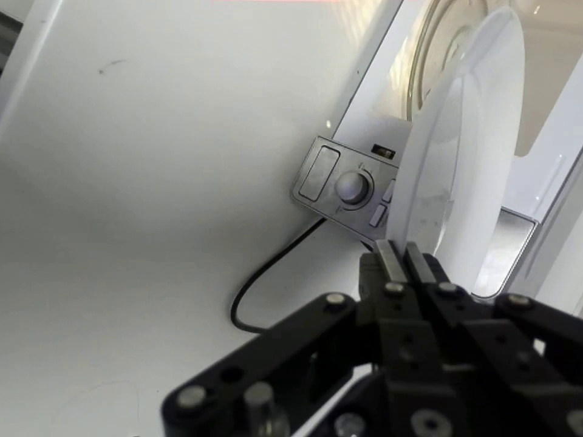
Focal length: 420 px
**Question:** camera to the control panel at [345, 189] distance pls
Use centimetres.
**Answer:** Somewhere near 42.1 cm.

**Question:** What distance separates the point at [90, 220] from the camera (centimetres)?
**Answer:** Its depth is about 33.0 cm.

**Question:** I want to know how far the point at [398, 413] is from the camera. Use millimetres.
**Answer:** I'd estimate 72 mm.

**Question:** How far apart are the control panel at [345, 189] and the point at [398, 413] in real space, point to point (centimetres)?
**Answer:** Roughly 35.7 cm.

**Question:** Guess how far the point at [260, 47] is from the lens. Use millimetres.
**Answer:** Roughly 377 mm.

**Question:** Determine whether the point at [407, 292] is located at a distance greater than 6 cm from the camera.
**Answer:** yes

